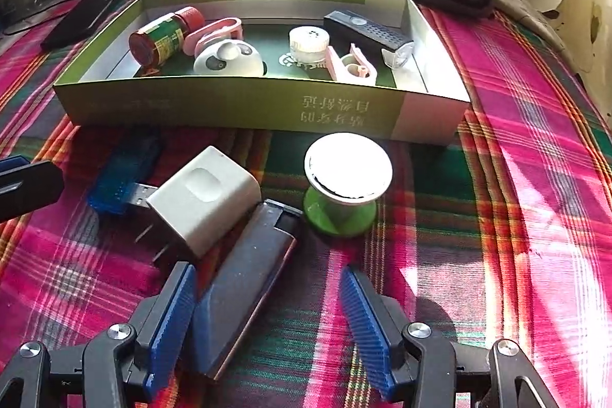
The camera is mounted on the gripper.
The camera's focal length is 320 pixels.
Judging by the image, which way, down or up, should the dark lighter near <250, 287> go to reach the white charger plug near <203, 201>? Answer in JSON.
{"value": "up"}
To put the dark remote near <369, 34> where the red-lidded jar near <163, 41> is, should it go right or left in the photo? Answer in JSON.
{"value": "left"}
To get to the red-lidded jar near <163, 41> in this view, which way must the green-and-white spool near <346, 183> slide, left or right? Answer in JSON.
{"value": "left"}
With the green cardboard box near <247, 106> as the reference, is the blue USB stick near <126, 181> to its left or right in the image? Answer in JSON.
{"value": "left"}
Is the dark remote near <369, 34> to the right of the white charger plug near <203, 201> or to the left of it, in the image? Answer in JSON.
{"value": "right"}
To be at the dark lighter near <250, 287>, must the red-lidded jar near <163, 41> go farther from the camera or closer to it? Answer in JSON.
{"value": "closer"}
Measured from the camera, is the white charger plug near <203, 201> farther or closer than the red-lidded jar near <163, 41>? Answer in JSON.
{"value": "closer"}
